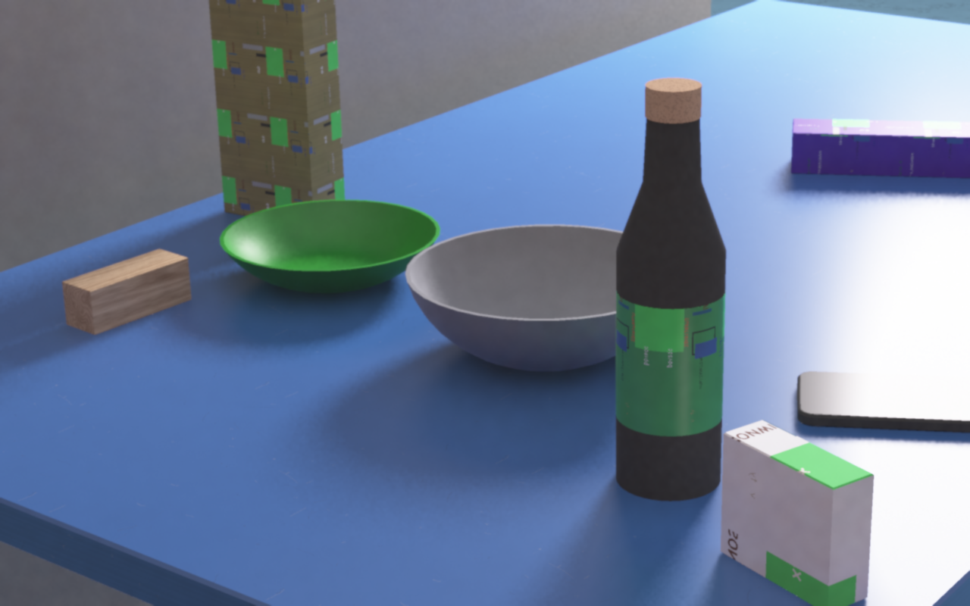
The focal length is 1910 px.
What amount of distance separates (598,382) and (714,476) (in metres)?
0.166

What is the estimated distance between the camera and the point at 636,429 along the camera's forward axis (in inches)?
41.72

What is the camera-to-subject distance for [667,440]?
41.49 inches

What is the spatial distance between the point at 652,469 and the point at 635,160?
2.153 feet

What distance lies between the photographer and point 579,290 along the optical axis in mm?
1332

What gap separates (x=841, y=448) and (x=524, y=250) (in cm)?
30.9

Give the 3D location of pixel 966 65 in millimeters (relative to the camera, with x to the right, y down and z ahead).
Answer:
(497, -245, 1972)

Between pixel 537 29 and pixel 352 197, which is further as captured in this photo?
pixel 537 29

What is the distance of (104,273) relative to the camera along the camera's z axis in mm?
1343

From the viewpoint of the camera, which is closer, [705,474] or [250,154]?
[705,474]

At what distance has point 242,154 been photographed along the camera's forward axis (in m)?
1.539

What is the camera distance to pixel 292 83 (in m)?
1.487

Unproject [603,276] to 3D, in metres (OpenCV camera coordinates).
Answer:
(0.082, -0.019, 1.329)

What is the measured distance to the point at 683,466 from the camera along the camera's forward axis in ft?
3.478

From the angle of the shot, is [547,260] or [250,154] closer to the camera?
[547,260]

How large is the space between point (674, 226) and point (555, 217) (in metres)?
0.523

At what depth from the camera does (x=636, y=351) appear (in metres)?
1.043
